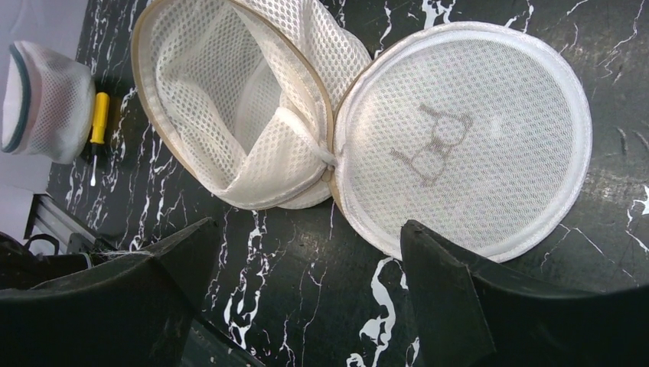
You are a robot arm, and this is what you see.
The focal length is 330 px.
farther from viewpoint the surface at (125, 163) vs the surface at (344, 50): the surface at (125, 163)
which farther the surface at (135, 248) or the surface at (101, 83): the surface at (101, 83)
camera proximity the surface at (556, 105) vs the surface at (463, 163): the surface at (556, 105)
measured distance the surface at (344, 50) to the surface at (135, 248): 37.9 cm
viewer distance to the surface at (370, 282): 24.9 cm
